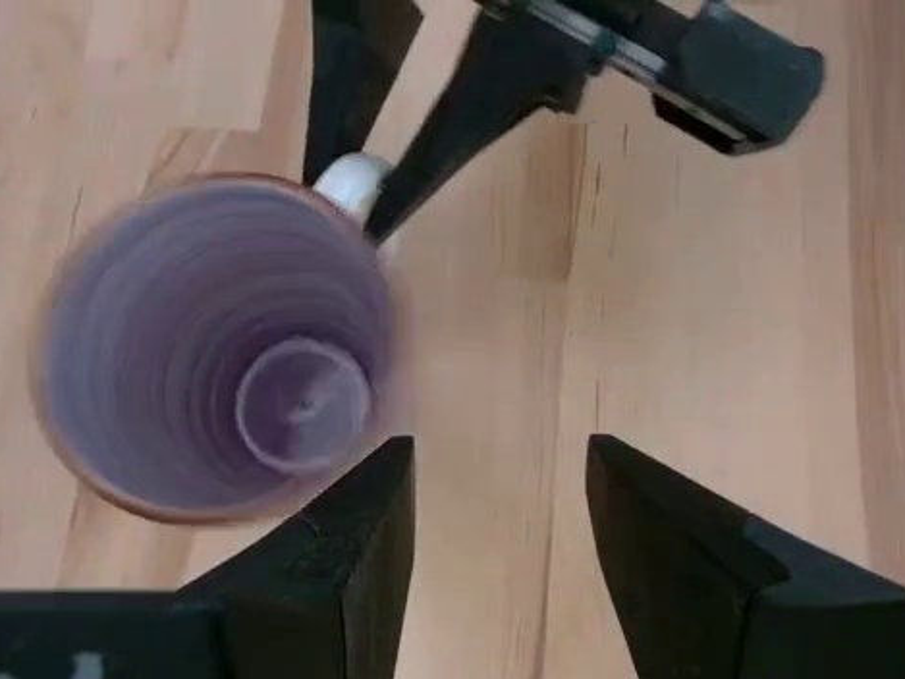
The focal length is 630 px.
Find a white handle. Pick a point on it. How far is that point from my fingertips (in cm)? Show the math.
Where the fingertips would meet: pixel (508, 458), depth ≈ 10.9 cm
White handle: pixel (348, 184), depth ≈ 17.5 cm
Ahead = object depth - fingertip depth = 17.5 - 10.9 = 6.6 cm
Right of the fingertips ≈ -3.8 cm
Down from the fingertips ≈ -6.5 cm
Straight-line distance = sqrt(ahead^2 + right^2 + down^2) = sqrt(6.6^2 + (-3.8)^2 + (-6.5)^2) = 10.0 cm
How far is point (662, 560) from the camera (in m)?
0.076
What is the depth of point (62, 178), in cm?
27.5
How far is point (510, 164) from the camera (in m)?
0.266
